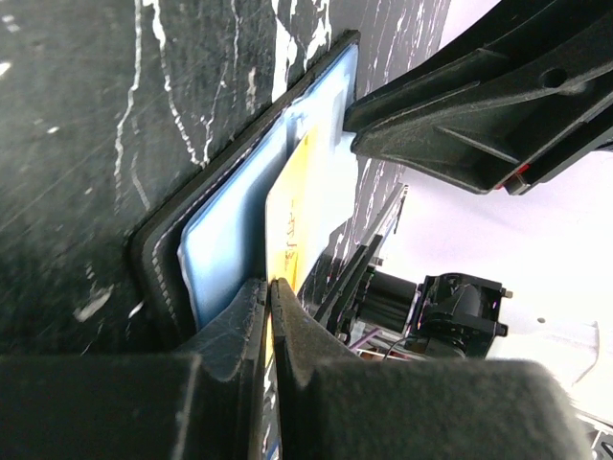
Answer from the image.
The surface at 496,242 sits six hundred ninety-seven millimetres from the camera.
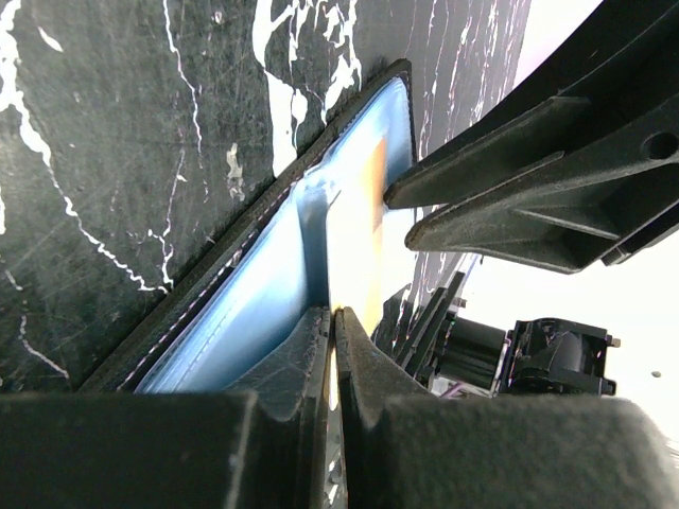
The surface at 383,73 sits one hundred fifty-nine millimetres from the camera.
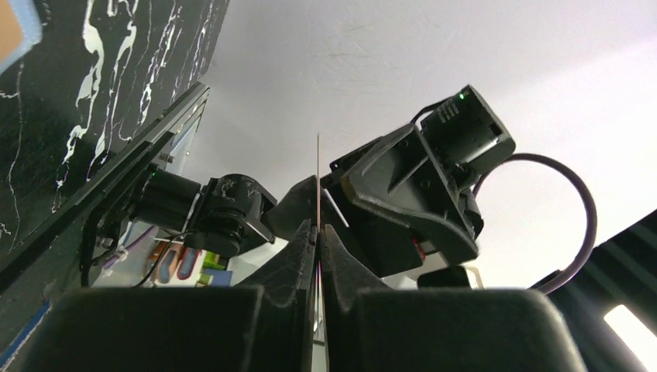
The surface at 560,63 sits five hundred eighty-nine millimetres from the camera.
